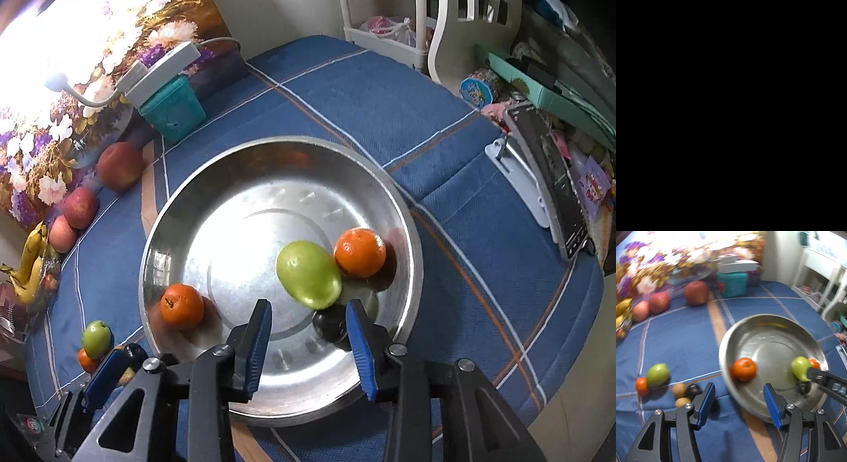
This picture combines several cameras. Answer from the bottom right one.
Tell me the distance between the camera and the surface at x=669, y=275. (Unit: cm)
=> 26.7 cm
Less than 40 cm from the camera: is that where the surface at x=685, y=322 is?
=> yes
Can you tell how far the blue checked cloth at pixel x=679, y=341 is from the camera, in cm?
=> 22.3 cm
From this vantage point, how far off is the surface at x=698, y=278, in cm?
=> 31.8 cm
